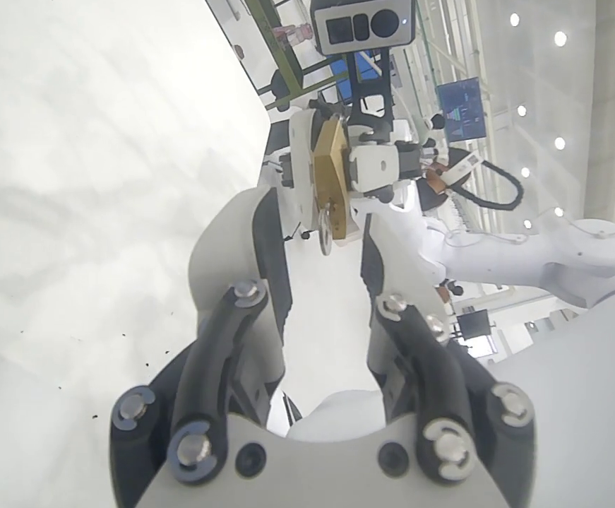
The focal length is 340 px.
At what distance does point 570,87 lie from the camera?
12.104ft

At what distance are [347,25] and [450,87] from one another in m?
5.751

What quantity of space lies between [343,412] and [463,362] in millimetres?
446

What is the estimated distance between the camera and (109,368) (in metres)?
0.230

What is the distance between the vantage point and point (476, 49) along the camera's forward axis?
14.361 feet

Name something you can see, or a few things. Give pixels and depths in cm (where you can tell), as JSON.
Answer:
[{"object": "key", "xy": [327, 231]}, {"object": "lock", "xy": [330, 164], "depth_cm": 13.2}]

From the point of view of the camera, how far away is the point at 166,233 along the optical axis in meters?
0.314

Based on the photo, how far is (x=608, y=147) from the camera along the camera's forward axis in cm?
365.2

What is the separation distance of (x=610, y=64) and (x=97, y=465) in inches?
200.89

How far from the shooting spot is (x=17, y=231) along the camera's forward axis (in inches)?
7.75

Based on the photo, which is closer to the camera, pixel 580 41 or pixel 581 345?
pixel 581 345

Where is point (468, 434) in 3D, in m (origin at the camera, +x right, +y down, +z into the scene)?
(0.030, 0.034, 0.063)

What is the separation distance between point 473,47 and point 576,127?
181.2 centimetres

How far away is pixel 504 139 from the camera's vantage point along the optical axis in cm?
506.0

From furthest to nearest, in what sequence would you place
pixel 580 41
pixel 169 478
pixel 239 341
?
pixel 580 41 > pixel 239 341 > pixel 169 478

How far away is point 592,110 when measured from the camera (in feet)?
11.907

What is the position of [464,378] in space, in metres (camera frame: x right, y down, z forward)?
(0.037, 0.029, 0.079)
